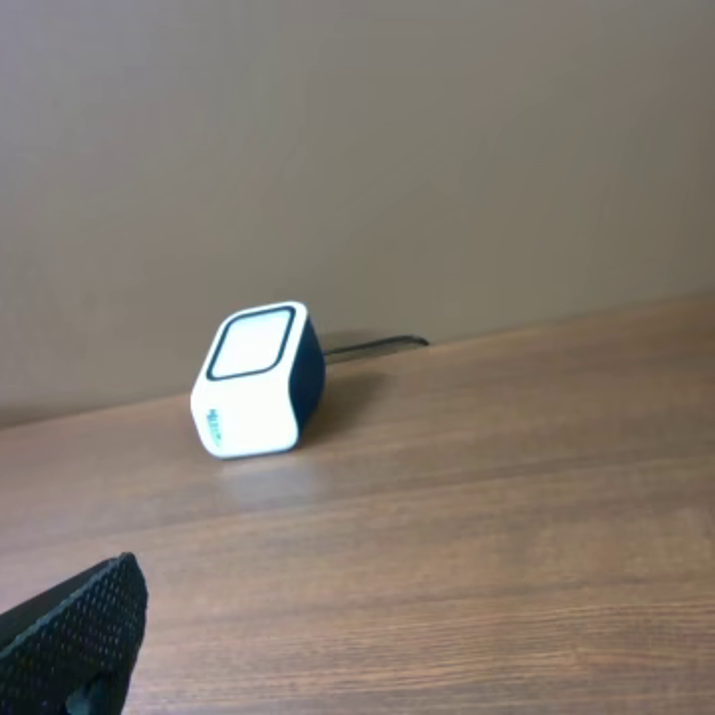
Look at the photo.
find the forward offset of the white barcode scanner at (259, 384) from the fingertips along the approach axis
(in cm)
38.4 centimetres.
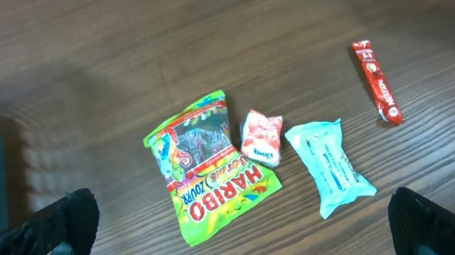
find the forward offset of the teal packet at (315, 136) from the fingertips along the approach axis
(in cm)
26.9 centimetres.
